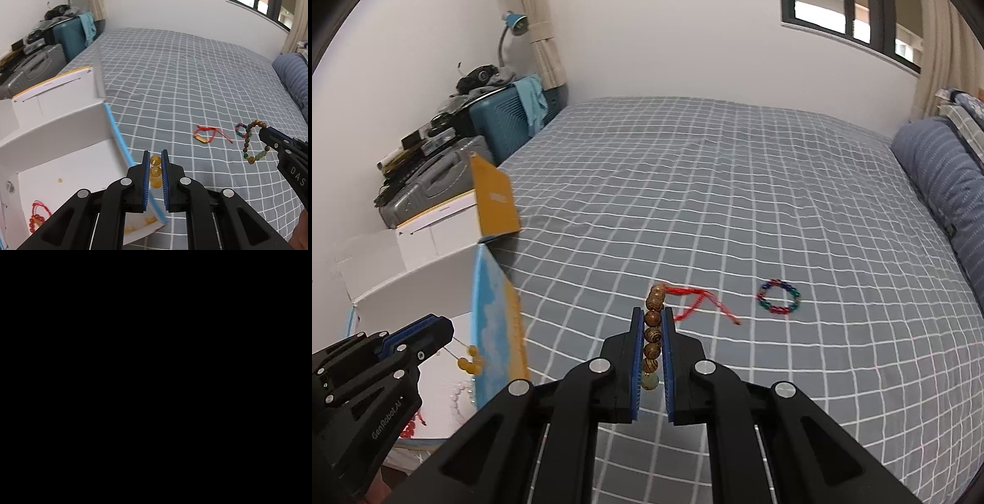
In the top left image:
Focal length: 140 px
Q1. Please estimate how far the bed at (178, 69) lies from the open white box at (49, 145). Measure in centimetres.
A1. 61.1 cm.

Q2. Please estimate how far the point at (161, 97) lies from the point at (151, 130). Measure in centimetres.
A2. 15.4 cm.

Q3. Please estimate how far the point at (234, 143) lies from the point at (48, 91). Measure in centimetres.
A3. 61.3 cm.

Q4. Please estimate how far the point at (174, 40) lies from the point at (228, 23). Measure in centimetres.
A4. 51.3 cm.

Q5. in the picture how much farther away the point at (161, 97) is than the point at (234, 143)
Measure in centimetres.
A5. 11.8 cm.

Q6. Nearer to camera: the bed at (178, 69), or the open white box at (49, 145)?
A6. The open white box.

